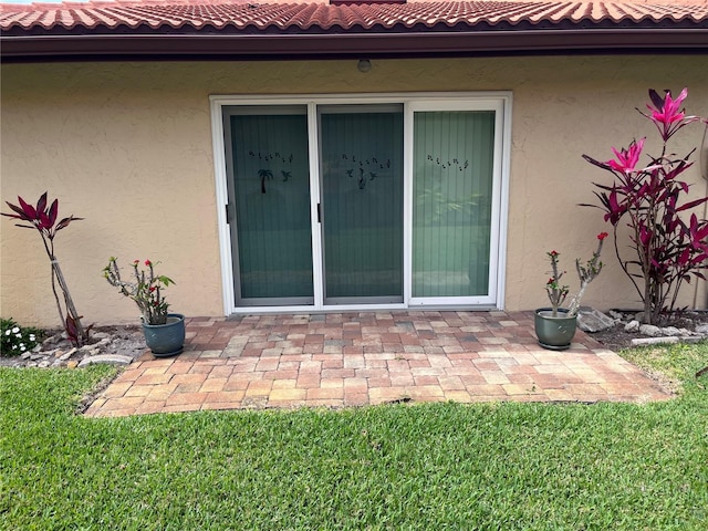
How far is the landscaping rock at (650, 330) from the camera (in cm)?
468.8
